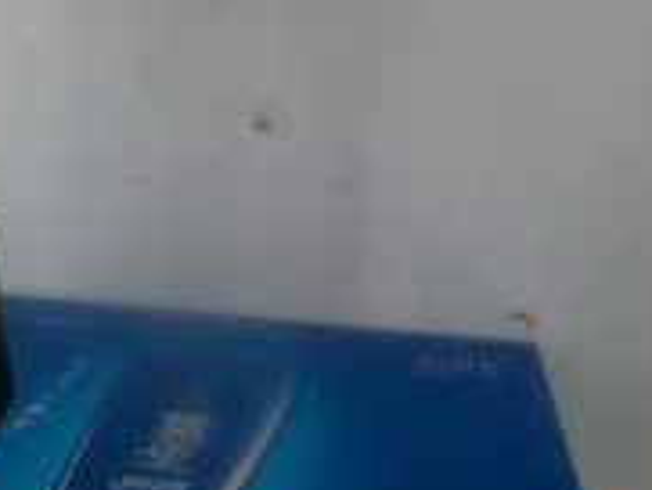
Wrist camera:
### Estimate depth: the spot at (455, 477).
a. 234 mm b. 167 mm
a.

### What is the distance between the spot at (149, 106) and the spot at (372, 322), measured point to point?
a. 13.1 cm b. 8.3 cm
a.

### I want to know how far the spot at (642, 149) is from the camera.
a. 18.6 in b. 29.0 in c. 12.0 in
c.

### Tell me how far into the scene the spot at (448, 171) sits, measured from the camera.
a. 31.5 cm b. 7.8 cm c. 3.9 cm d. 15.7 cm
a.

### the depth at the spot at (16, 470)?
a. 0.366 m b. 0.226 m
b.

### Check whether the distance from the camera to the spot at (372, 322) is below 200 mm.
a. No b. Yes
a.

